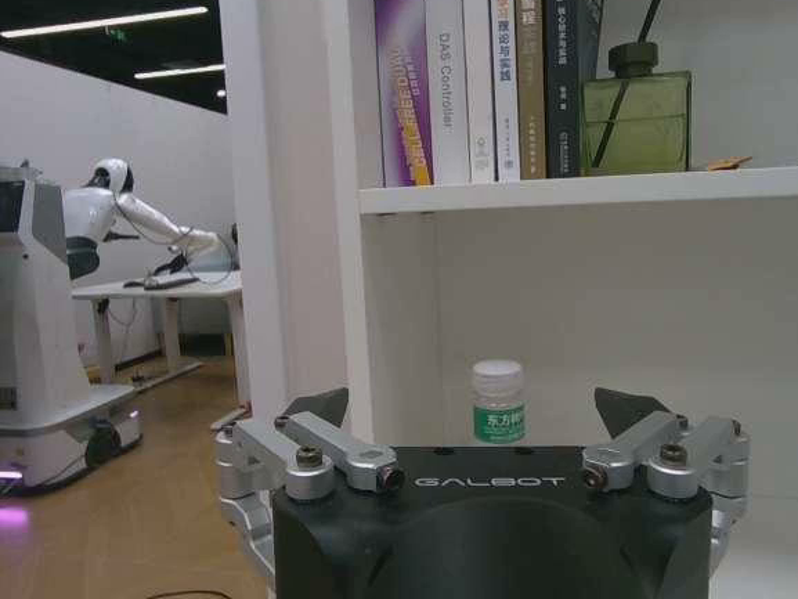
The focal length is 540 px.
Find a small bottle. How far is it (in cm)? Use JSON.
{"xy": [499, 381], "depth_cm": 41.0}
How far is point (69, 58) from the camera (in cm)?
510.5
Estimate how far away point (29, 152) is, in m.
3.403
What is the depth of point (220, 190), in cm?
499.9
